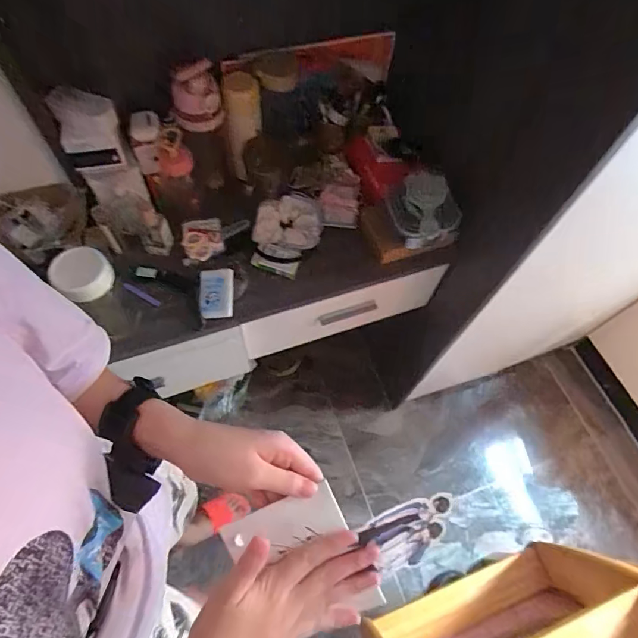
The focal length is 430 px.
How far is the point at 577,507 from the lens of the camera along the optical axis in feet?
4.427

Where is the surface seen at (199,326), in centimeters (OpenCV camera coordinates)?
(-19.3, 1.2, 68.8)

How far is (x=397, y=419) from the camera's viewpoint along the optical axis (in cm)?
140.5

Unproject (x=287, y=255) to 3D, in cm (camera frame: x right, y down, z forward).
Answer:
(-5.4, -11.0, 73.8)

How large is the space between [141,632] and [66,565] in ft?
0.976

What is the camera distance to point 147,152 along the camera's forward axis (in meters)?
0.674

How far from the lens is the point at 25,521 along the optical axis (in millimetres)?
247

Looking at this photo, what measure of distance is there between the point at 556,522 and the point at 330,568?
4.205 feet

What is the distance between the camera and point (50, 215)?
725mm

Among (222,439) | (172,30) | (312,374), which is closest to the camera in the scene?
(222,439)

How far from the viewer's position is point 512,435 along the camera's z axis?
1.488 metres

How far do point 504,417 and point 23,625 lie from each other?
155.0cm

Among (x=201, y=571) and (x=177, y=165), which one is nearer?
(x=177, y=165)

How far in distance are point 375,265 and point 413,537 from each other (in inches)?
19.61

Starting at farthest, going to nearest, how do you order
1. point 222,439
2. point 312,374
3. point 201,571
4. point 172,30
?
point 312,374 → point 201,571 → point 172,30 → point 222,439

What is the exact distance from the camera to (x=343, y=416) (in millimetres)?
1393

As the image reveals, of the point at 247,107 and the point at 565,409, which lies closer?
the point at 247,107

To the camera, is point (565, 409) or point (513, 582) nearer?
point (513, 582)

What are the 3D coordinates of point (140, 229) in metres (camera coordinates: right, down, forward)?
(-0.300, -0.150, 0.715)

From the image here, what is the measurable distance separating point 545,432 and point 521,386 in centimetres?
17.5

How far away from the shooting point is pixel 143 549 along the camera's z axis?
454 millimetres

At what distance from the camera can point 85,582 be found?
0.330 m

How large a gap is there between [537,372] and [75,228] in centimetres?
151.2
